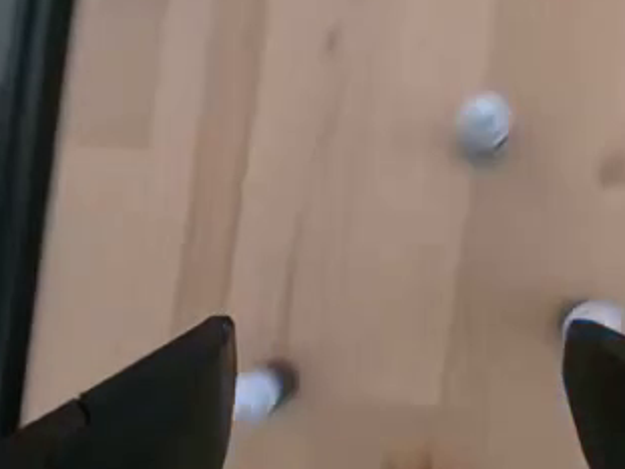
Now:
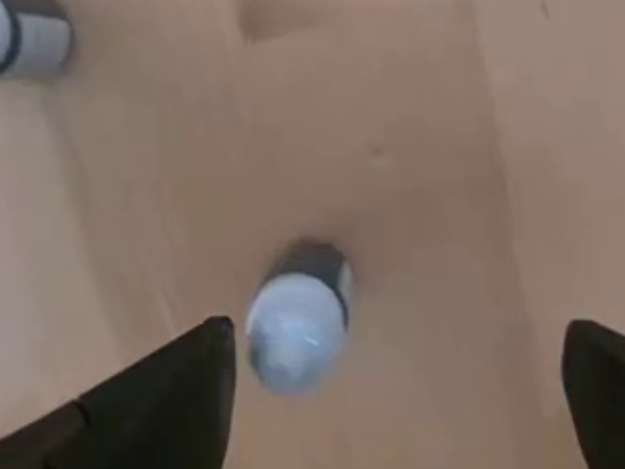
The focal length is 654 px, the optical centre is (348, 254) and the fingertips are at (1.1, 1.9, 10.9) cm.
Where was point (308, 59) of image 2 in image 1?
out of view
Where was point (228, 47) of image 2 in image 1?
[588, 183]
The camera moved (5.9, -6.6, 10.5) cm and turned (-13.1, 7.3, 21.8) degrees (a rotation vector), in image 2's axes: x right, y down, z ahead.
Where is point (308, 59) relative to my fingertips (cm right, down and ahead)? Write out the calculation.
Same point in image 1: out of view, so can't triangulate
Depth by eye: about 13.6 cm
Right of the camera = (x - centre x) * depth / focal length = (308 - 348) * 13.6 / 654 = -0.8 cm
Down from the camera = (y - centre y) * depth / focal length = (59 - 254) * 13.6 / 654 = -4.1 cm
From the fingertips = (right, down, depth) - fingertips = (-0.8, -4.1, 13.6) - (1.1, 1.9, 10.9) = (-1.9, -6.0, 2.7) cm
If I closed now, would that point be between the fingertips? no
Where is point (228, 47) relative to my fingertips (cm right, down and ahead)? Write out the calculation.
Same point in image 1: (588, 183)
Lens distortion: small
With the camera's turn undone = (588, 183) rotated by (13.1, -7.3, -21.8) degrees = (438, -39)
Disparity in x = 438 - 228 = 210 px
Pixels from centre = 438 - 348 = 90 px
Depth = (focal length * move right - pixels from centre * move ahead) / disparity = (654 * 5.9 - 90 * 10.5) / 210 = (3858.6 - 945) / 210 = 2913.6 / 210 = 13.9 cm
Right of the camera = (x - centre x) * depth / focal length = (228 - 348) * 13.9 / 654 = -2.6 cm
Down from the camera = (y - centre y) * depth / focal length = (47 - 254) * 13.9 / 654 = -4.4 cm
From the fingertips = (right, down, depth) - fingertips = (-2.6, -4.4, 13.9) - (1.1, 1.9, 10.9) = (-3.7, -6.3, 3.0) cm
If I closed now, would that point be between the fingertips? no
